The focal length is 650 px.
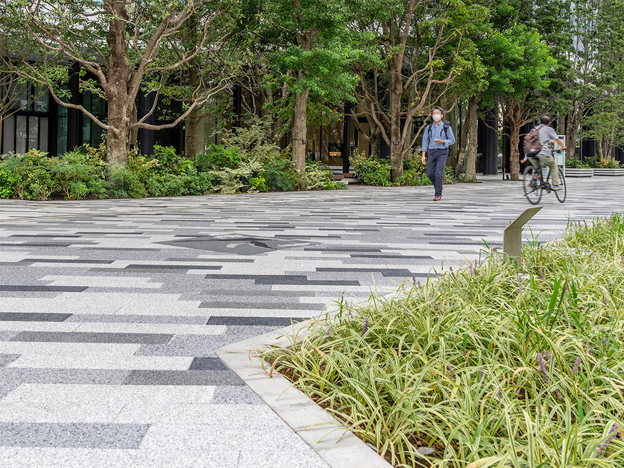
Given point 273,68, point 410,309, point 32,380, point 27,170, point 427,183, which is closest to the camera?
point 32,380

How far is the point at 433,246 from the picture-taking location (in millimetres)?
8211

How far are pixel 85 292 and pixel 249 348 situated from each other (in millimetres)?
2151

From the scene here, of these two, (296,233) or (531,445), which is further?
(296,233)

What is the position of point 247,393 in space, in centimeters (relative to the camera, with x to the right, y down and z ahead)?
(-30, 75, 305)

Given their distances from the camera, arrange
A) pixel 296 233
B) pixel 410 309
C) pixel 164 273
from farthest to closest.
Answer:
pixel 296 233 > pixel 164 273 > pixel 410 309

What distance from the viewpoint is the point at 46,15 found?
18984 mm

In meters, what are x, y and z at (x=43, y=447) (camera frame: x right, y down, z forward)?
(-1.01, 0.80, 2.43)

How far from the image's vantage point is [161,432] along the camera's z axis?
8.48 feet

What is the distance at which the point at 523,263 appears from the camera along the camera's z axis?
17.5 ft

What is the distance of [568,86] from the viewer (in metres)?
40.4

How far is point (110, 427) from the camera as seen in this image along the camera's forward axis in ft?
8.61

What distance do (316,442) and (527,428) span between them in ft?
2.58

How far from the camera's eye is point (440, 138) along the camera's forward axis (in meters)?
16.1

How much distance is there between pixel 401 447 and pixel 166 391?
4.05 ft

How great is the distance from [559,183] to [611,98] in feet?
97.8

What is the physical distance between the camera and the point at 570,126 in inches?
1663

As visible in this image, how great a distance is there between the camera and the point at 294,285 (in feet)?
18.7

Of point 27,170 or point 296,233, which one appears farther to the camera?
point 27,170

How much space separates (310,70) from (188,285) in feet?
51.0

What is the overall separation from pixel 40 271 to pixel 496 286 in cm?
424

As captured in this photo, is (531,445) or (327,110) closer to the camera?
(531,445)

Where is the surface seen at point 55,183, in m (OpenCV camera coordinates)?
(-6.30, -1.25, 15.93)
